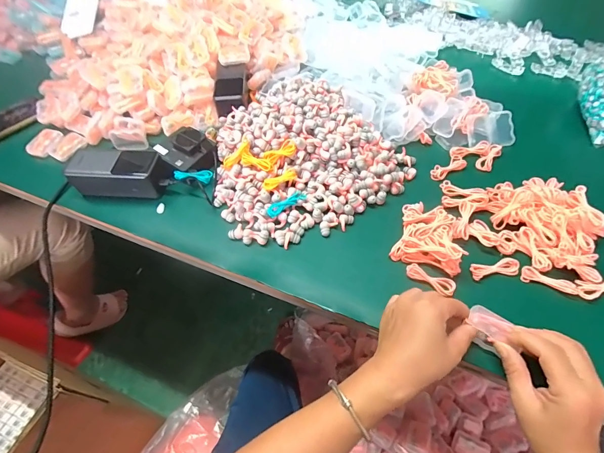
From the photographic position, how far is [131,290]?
1.176 meters

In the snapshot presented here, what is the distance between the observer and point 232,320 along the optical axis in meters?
1.132

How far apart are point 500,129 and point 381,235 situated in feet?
0.921

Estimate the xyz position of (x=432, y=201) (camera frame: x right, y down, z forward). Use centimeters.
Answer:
(18.9, -3.6, 48.3)

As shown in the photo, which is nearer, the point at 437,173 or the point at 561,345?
the point at 561,345

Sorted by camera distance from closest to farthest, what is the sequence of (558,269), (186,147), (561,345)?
(561,345) → (558,269) → (186,147)

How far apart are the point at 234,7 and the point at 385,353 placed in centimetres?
70.3

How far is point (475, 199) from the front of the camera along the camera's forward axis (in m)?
0.455

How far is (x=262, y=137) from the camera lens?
492 millimetres

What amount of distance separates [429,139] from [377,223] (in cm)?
18.1

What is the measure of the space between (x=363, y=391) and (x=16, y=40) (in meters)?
0.921

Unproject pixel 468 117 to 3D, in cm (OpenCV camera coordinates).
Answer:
(26.4, -17.4, 52.9)

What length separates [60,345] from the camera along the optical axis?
104.3cm

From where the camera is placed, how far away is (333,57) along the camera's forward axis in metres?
0.660

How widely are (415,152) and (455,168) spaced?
0.066 metres

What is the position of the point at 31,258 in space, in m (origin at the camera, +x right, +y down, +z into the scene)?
(-0.623, 0.073, 0.765)

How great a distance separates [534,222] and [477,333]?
170 mm

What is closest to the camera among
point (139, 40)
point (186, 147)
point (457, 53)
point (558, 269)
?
point (558, 269)

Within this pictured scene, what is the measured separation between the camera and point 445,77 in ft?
1.792

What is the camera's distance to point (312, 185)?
477 mm

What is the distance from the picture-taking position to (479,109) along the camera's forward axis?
20.94 inches

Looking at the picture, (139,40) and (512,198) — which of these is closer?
(512,198)

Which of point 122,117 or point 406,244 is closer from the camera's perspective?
point 406,244
